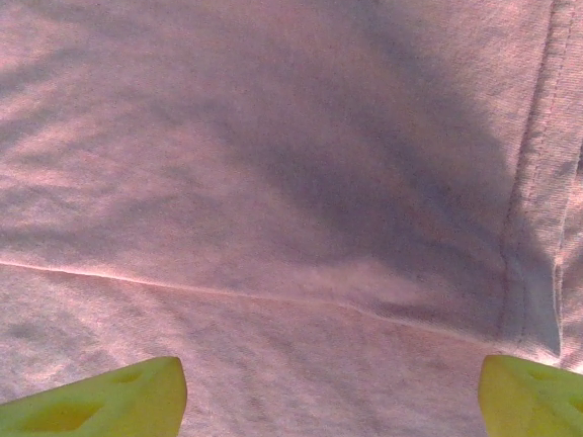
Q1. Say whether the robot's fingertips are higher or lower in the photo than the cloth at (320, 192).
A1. Lower

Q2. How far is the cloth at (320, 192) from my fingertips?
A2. Approx. 3.2 inches

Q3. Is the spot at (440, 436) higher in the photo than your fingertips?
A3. No

